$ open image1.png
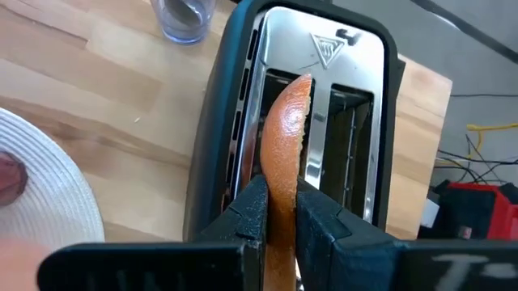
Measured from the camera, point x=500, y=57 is 167.1 cm away.
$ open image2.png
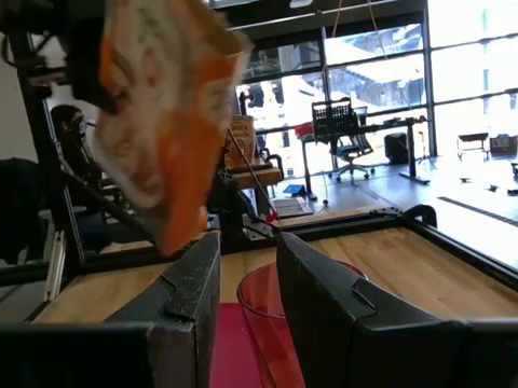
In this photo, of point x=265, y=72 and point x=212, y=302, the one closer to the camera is point x=212, y=302.
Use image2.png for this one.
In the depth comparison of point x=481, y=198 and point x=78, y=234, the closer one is point x=78, y=234.
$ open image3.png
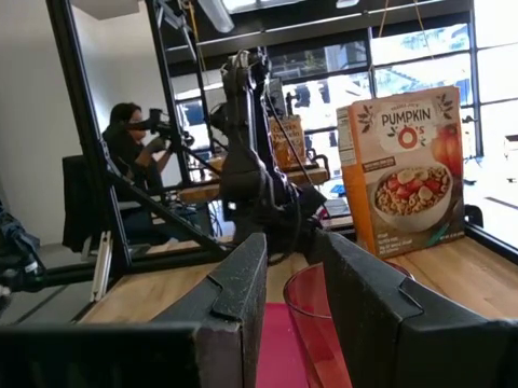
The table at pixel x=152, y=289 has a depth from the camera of 69.7 cm.
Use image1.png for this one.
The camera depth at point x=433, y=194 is 151.1 cm.
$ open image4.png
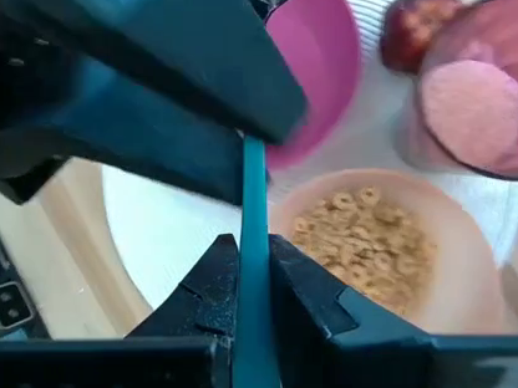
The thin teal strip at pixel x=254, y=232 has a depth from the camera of 9.6 cm.
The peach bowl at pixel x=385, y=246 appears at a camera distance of 33.6 cm.
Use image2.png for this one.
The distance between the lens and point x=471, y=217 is 336.0 cm.
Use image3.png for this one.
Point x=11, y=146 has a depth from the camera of 372.5 cm.
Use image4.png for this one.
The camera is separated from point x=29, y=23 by 6.4 cm.
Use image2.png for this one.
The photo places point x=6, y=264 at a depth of 81.9 cm.
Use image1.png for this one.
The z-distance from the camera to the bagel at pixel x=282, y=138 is 10.2 cm.
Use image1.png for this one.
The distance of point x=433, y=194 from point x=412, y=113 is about 138.2 cm.
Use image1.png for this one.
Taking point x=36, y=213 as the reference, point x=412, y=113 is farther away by 12.9 cm.
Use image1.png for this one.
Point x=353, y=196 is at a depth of 18.7 cm.
